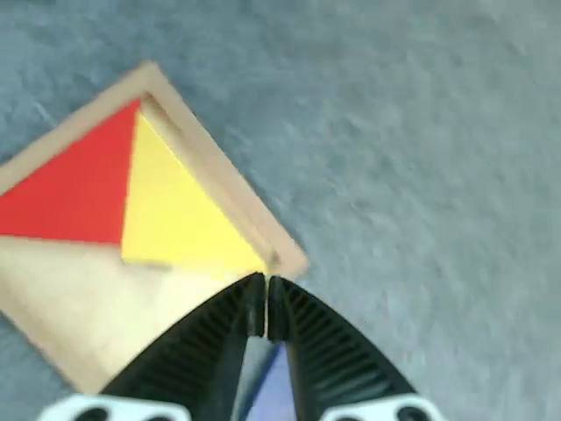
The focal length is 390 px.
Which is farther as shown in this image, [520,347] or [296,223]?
[520,347]

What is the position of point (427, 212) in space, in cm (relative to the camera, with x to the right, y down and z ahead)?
(7.2, 0.1, 20.8)

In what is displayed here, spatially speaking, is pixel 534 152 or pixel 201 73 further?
pixel 534 152

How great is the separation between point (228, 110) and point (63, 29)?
8.0cm

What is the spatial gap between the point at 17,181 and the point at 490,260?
0.766 ft

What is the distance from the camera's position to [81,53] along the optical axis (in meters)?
0.179

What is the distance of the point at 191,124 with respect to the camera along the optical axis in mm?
179

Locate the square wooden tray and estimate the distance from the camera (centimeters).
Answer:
(219,167), 18.3 centimeters

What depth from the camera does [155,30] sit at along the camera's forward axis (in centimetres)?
18.2

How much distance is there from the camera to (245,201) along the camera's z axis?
18.6cm

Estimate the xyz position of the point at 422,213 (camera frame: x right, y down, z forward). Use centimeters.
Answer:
(6.9, 0.1, 20.8)

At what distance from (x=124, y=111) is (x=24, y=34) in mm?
57

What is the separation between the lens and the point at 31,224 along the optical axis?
6.77 inches

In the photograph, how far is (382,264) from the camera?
0.207m

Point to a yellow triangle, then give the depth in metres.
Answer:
(180, 210), 0.180 metres

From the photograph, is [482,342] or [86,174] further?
[482,342]

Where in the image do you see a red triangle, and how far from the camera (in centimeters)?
(74, 197), 17.4 centimeters

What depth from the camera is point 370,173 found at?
0.203m

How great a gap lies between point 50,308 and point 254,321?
0.404 ft

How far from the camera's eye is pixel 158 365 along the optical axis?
0.085 metres
